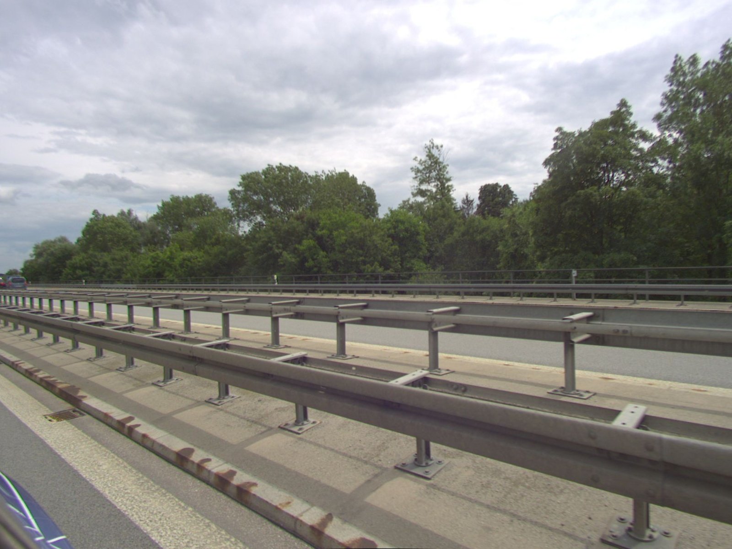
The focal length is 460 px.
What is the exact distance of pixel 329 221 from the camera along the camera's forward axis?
49.4 metres

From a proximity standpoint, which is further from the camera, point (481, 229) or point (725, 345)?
point (481, 229)

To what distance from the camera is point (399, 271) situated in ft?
160

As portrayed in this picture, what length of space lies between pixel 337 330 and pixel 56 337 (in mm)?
6437

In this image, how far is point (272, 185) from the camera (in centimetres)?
6090

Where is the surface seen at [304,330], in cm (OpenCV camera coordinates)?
(-123, 108, 919)

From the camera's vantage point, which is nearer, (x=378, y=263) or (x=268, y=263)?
(x=378, y=263)

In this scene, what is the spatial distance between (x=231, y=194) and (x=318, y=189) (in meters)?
12.9

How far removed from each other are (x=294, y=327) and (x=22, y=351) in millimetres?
5203

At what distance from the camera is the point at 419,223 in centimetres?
4697

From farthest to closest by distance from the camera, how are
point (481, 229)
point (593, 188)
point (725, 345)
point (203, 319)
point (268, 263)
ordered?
point (268, 263) → point (481, 229) → point (593, 188) → point (203, 319) → point (725, 345)

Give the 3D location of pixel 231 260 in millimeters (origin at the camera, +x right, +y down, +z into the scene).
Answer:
(-18566, -1953, 63669)

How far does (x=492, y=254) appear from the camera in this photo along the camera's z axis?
136ft

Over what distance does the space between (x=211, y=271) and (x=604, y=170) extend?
5405 centimetres

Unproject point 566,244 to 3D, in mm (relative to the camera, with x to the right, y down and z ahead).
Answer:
(11885, -1692, 26746)

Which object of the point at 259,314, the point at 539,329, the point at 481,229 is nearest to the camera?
the point at 539,329

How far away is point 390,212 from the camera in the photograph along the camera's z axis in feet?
158

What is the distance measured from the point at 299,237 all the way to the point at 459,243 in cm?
1812

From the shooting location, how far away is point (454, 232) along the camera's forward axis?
1884 inches

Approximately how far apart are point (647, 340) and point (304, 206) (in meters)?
61.0

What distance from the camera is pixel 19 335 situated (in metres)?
11.2

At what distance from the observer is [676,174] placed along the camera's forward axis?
26.5m

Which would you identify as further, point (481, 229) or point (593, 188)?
point (481, 229)
